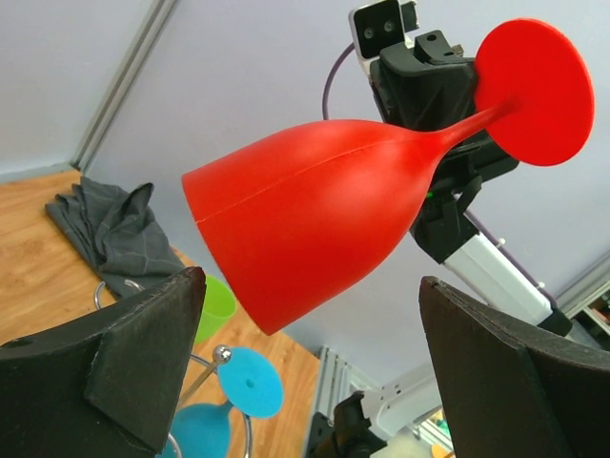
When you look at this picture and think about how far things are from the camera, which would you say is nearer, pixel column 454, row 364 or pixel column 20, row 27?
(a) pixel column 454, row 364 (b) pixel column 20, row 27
(a) pixel column 454, row 364
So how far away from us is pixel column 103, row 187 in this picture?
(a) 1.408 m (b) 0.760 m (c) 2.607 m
(b) 0.760 m
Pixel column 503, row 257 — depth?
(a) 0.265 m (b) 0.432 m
(b) 0.432 m
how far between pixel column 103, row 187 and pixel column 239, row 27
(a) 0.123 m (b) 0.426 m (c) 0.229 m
(b) 0.426 m
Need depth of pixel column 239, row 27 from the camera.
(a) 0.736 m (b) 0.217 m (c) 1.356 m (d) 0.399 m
(a) 0.736 m
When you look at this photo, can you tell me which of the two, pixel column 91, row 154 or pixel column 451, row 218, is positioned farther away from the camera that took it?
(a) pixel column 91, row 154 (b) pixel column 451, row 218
(a) pixel column 91, row 154
